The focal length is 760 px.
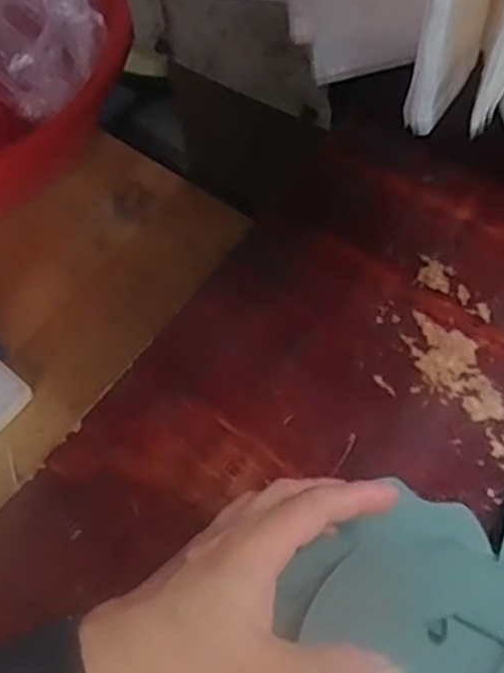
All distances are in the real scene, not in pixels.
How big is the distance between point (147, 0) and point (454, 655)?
1.577 ft

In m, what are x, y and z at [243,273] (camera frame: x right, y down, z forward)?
(-0.005, -0.036, 0.436)

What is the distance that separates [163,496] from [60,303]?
0.370 meters

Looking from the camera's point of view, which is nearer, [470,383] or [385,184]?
[470,383]

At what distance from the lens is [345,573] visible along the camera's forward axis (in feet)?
1.078

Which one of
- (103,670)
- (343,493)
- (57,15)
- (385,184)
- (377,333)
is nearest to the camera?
(103,670)

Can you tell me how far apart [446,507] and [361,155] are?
0.751ft

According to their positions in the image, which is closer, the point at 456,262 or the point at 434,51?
the point at 434,51

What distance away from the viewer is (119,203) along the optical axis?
2.465 feet

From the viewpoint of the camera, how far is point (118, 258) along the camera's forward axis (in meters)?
0.729

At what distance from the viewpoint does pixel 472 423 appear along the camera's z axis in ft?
1.278

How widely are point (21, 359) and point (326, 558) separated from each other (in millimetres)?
422

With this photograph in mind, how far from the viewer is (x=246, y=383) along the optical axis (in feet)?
1.325

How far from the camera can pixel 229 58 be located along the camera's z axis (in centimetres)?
55.3

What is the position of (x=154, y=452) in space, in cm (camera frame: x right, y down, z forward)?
(-5.0, 5.9, 38.7)

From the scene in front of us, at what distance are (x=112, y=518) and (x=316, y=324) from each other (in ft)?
0.491

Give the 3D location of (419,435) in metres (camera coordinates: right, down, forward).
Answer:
(0.085, 0.050, 0.389)

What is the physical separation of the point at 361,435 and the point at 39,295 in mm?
410

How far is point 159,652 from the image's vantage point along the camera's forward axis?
0.266m

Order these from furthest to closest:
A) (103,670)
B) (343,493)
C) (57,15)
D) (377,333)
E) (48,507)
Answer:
1. (57,15)
2. (377,333)
3. (48,507)
4. (343,493)
5. (103,670)

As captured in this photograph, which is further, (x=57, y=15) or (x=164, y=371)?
(x=57, y=15)

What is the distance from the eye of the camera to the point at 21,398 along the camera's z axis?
64.5 centimetres

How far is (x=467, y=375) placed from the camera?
0.402m
